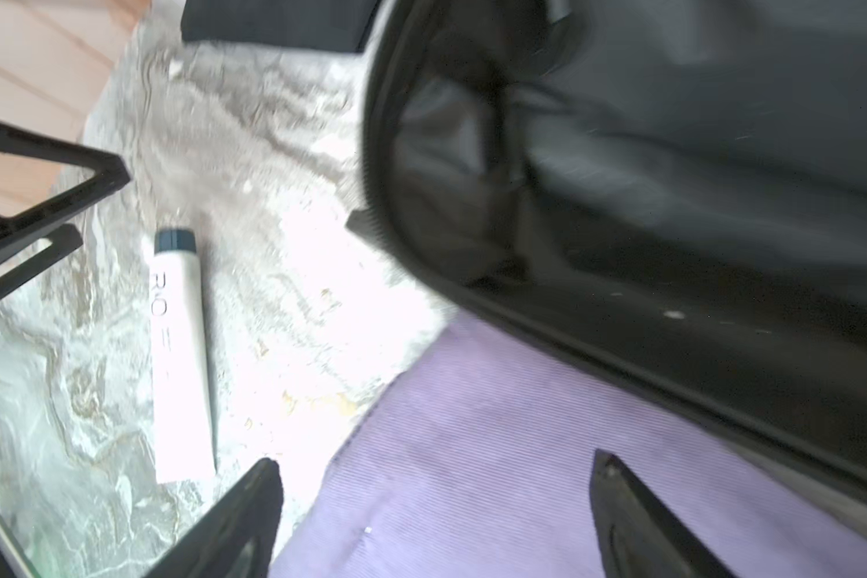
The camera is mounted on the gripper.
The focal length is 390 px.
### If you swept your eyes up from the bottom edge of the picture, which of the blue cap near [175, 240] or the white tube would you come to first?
The white tube

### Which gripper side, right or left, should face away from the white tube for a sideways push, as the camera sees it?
Right

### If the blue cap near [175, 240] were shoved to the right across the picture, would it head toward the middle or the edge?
The middle

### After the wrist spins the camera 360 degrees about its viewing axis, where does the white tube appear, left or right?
Left

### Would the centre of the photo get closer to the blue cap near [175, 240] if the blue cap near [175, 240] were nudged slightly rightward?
Yes

